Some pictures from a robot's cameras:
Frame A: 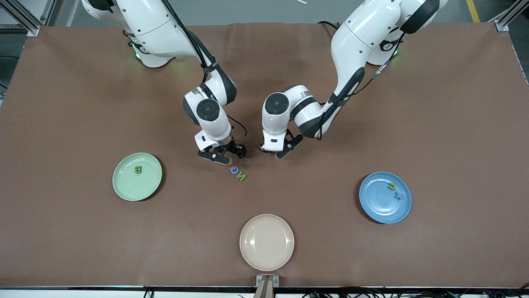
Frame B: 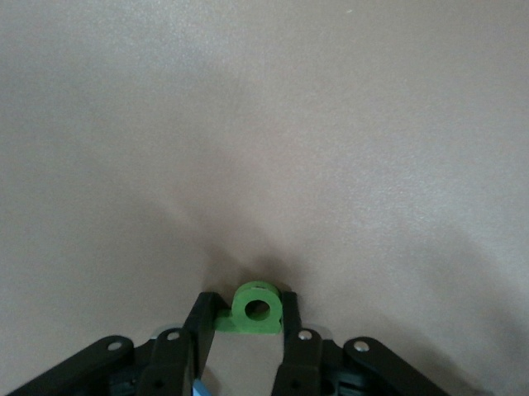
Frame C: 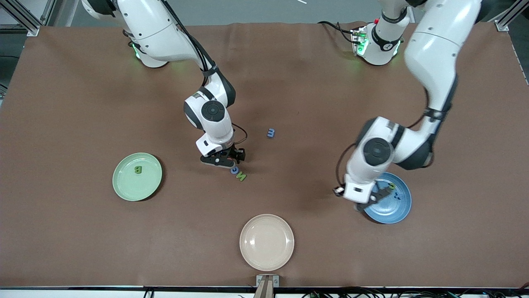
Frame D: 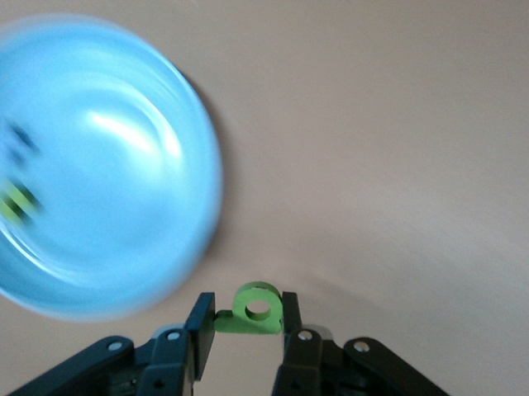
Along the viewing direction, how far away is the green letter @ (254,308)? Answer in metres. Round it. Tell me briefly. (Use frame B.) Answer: 0.15 m or so.
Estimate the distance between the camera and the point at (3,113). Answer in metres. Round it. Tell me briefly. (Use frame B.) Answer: 0.14 m, roughly.
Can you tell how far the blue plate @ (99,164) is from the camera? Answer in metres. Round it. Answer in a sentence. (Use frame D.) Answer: The blue plate @ (99,164) sits about 0.23 m away.
